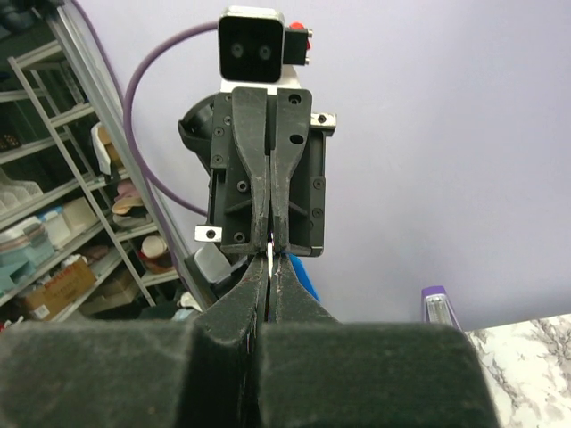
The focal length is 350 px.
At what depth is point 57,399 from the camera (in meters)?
0.030

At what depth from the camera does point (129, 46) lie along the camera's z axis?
621mm

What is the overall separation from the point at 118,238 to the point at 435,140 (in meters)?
2.302

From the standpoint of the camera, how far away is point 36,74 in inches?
87.80

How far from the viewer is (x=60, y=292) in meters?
2.023

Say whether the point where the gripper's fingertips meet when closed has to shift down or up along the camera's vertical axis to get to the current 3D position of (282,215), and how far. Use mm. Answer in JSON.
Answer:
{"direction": "up", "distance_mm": 20}

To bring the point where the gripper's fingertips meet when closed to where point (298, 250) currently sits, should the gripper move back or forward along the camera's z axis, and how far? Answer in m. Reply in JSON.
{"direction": "forward", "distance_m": 0.044}

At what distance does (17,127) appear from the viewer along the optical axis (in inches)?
86.22

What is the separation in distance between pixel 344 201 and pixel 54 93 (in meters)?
2.476

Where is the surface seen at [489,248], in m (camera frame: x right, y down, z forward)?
(0.411, 0.066, 0.708)

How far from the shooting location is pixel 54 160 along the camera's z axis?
2.394 m

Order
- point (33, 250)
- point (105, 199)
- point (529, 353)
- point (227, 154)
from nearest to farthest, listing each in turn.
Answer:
point (227, 154)
point (529, 353)
point (33, 250)
point (105, 199)

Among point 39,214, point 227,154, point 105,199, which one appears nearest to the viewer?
point 227,154

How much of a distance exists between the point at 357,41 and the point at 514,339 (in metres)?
0.647

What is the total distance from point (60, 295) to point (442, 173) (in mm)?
2186

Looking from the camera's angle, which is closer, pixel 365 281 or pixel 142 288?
pixel 365 281

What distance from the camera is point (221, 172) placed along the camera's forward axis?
0.216 m

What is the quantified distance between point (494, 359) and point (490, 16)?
0.610m

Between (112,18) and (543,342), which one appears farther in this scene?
(543,342)

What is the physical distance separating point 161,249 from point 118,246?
1.056 ft

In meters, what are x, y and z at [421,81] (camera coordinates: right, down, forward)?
(0.227, -0.228, 0.591)

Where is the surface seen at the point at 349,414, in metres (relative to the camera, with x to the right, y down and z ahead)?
(0.005, 0.017, 0.029)

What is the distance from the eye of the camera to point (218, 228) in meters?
0.213

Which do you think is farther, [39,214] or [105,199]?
[105,199]

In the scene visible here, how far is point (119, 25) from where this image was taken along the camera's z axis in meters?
0.608

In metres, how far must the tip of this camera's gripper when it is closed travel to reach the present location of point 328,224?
0.588

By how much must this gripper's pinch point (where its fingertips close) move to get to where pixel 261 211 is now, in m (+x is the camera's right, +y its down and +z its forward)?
(-0.004, -0.021, -0.007)
